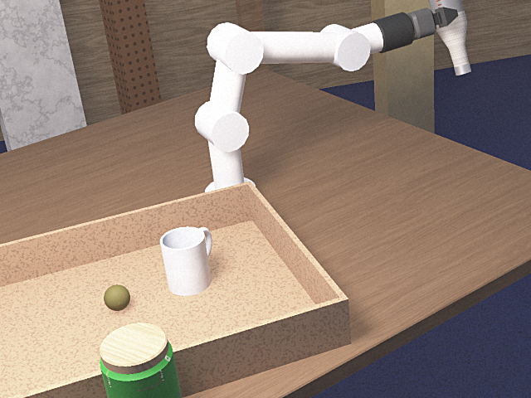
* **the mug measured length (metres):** 0.1
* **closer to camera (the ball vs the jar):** jar
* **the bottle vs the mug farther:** bottle
